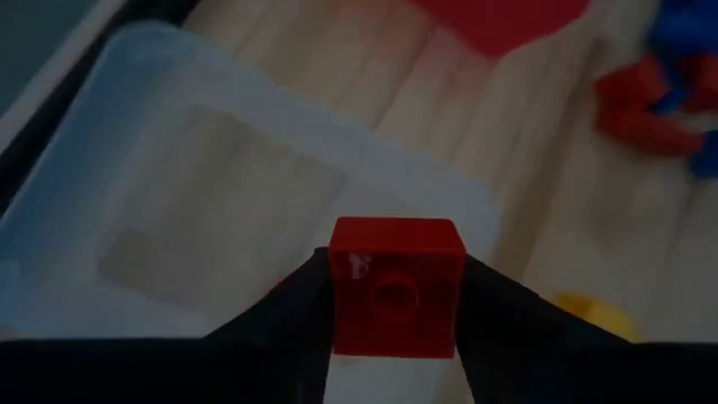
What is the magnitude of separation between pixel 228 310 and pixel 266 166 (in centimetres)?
8.3

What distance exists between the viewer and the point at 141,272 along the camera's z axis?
19.1 cm

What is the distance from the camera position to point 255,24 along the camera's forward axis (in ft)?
0.702

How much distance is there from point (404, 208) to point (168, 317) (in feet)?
0.485

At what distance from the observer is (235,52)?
8.27 inches

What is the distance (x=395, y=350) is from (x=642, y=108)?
28.1 cm

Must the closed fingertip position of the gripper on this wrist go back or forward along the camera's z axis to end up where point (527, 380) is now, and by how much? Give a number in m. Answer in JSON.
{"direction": "back", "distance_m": 0.046}

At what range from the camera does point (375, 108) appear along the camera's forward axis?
0.230 metres

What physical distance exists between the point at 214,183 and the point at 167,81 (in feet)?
0.202

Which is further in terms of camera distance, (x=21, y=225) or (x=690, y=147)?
(x=690, y=147)

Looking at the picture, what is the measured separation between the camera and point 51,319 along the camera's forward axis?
0.180 meters

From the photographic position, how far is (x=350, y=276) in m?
0.085

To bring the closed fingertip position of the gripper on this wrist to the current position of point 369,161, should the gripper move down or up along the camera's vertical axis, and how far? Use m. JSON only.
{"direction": "up", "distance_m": 0.047}

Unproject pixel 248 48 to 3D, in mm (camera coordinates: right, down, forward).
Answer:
(-66, -92, 212)

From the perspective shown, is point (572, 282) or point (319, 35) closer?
point (319, 35)

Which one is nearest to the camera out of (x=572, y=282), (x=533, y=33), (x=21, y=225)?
(x=21, y=225)

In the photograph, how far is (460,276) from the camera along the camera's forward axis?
0.288ft

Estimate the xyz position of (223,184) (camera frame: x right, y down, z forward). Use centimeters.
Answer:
(-7.7, -1.2, 20.4)

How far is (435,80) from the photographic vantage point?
0.242 meters

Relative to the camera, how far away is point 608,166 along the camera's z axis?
275mm

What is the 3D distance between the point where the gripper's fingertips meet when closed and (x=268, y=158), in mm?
128

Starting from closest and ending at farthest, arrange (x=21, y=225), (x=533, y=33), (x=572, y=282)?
(x=21, y=225)
(x=533, y=33)
(x=572, y=282)

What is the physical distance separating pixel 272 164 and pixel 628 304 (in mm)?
280

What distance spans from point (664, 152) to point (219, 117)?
33.1cm

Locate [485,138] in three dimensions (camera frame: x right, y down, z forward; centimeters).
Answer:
(8.5, -4.6, 24.9)

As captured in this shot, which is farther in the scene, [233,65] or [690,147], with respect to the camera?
[690,147]

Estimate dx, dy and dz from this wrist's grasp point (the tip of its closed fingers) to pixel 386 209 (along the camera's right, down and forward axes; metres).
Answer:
(0.005, -0.016, 0.118)
